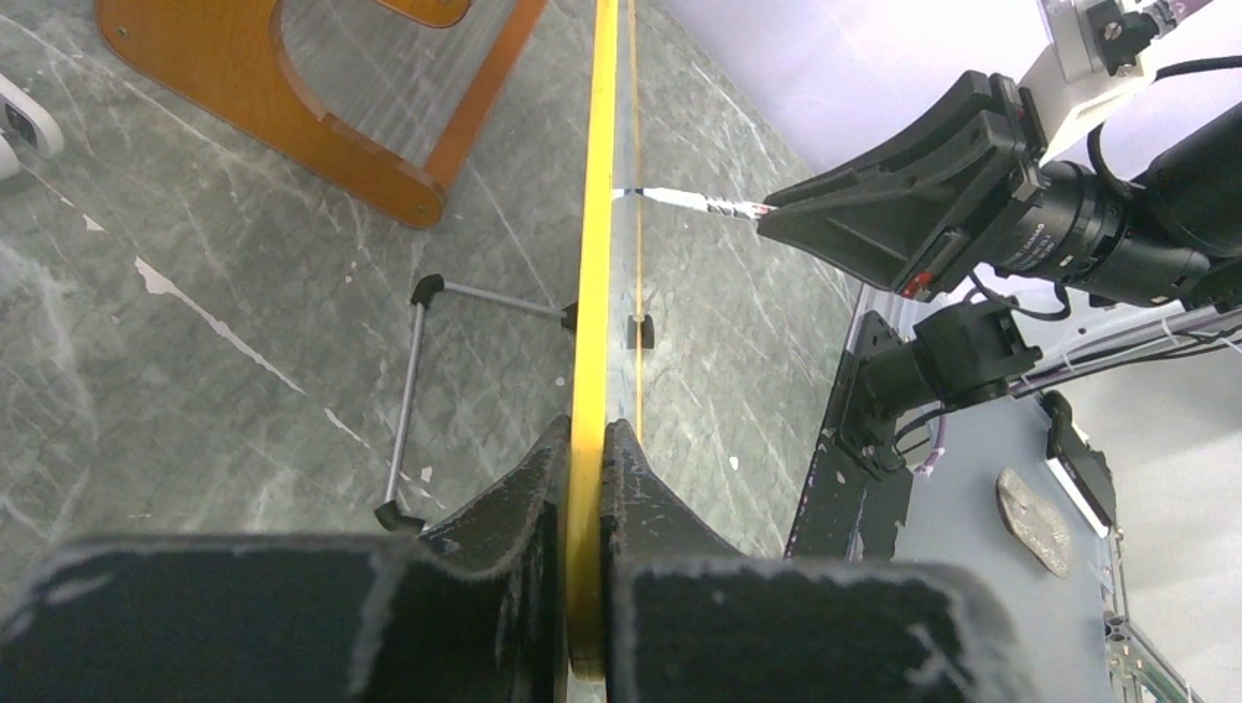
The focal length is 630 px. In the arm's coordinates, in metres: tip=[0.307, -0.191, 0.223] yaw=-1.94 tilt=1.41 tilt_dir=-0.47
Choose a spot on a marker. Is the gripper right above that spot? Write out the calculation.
Marker: pixel (735, 208)
Going straight down, the gripper lands at: (359, 561)
Gap right in the picture ≈ 0.129 m
Gap up in the picture ≈ 0.183 m
Picture right, in the arm's axes = (cos(yaw), sin(yaw)) = (cos(-1.94), sin(-1.94)) = (-0.361, -0.933)
Picture up, in the arm's axes = (-sin(yaw), cos(yaw)) = (0.933, -0.361)
Move = gap right · picture right + gap up · picture up = 0.129 · (-0.361, -0.933) + 0.183 · (0.933, -0.361) = (0.124, -0.186) m
New position = tip + move = (0.307, -0.191) + (0.124, -0.186) = (0.431, -0.377) m
Distance to move = √(0.124² + (-0.186)²) = 0.224 m
Lined up (within 0.02 m)? 0.224 ≥ 0.02, so no
